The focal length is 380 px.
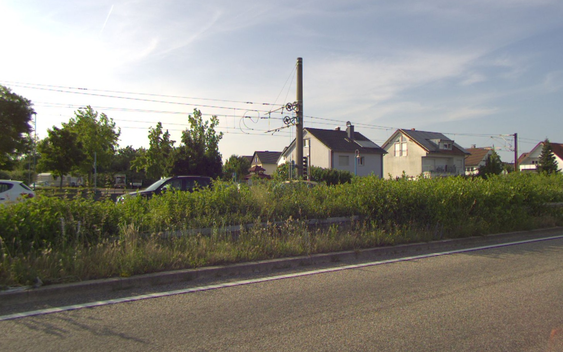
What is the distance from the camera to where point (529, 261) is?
6764 millimetres

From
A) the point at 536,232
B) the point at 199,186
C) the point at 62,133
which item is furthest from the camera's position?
the point at 62,133

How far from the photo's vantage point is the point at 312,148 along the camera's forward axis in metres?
56.3

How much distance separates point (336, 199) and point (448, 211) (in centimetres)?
305

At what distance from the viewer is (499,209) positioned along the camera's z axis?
1002cm

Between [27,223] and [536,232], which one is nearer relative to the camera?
[27,223]

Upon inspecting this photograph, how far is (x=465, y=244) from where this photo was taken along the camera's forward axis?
8257mm

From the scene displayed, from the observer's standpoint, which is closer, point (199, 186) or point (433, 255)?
point (433, 255)

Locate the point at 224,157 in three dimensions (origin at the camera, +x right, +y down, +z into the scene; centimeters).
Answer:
(-1131, -356, 7577)

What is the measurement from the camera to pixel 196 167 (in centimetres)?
3931

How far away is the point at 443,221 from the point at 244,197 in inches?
180

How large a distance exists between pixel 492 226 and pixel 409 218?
250 centimetres

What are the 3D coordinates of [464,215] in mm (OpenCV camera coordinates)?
(4427, 913, 9627)

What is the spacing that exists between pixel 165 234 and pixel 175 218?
0.68m

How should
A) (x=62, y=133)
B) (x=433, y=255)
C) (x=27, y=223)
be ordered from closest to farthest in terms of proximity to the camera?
(x=27, y=223), (x=433, y=255), (x=62, y=133)

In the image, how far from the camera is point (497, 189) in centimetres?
1074

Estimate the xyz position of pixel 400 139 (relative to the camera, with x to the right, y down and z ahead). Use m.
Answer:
(20.88, -6.29, 69.11)

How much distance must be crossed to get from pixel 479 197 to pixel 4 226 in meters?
10.1

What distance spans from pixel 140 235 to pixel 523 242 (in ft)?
26.1

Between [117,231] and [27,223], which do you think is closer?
[27,223]

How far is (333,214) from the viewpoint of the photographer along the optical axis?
7973 millimetres

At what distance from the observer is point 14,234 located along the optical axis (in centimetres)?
488

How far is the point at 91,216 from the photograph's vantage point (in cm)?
586
